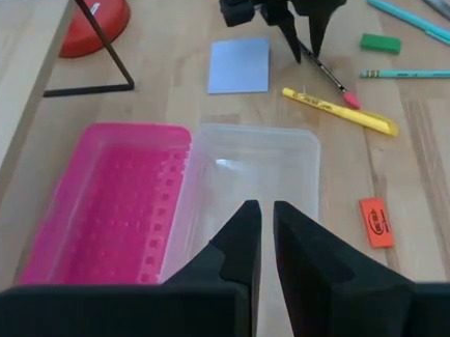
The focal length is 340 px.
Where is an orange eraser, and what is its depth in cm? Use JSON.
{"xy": [375, 219], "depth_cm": 31.1}
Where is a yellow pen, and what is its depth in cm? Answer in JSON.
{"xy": [362, 117], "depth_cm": 36.1}
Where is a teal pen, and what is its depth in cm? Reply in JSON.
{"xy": [440, 34], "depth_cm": 40.7}
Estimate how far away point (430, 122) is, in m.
0.358
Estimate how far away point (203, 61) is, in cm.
45.0
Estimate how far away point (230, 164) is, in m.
0.365
